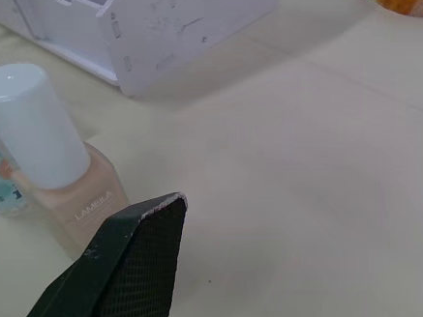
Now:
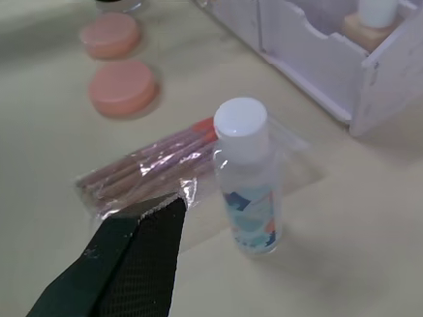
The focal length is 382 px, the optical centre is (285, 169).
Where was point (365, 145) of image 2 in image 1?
[138, 100]
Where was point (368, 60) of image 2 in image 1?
[101, 11]
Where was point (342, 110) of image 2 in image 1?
[109, 72]
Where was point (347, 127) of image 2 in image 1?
[118, 88]
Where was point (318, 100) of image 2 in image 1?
[90, 70]
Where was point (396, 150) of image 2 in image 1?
[167, 99]
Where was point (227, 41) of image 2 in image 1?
[5, 38]
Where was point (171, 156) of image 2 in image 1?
out of view
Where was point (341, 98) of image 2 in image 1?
[104, 60]
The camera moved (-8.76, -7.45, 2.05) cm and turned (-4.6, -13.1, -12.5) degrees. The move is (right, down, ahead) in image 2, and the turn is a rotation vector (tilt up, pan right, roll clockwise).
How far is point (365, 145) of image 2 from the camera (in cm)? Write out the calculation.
Match in image 1: (138, 100)
Lens distortion: small
Without the rotation = (138, 100) rotated by (4.6, 13.1, 12.5) degrees = (250, 52)
Disparity in x = 250 - 365 = -115 px
Pixels from centre = 250 - 285 = -35 px
Depth = (focal length · move right - pixels from centre · move ahead) / disparity = (382 · (-8.76) - (-35) · 2.05) / (-115) = (-3346.32 - (-71.75)) / (-115) = -3274.57 / (-115) = 28.5 cm
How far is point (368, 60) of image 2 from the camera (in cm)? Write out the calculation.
Match in image 1: (101, 11)
Lens distortion: small
Without the rotation = (101, 11) rotated by (4.6, 13.1, 12.5) degrees = (233, -40)
Disparity in x = 233 - 368 = -135 px
Pixels from centre = 233 - 285 = -52 px
Depth = (focal length · move right - pixels from centre · move ahead) / disparity = (382 · (-8.76) - (-52) · 2.05) / (-135) = (-3346.32 - (-106.6)) / (-135) = -3239.72 / (-135) = 24.0 cm
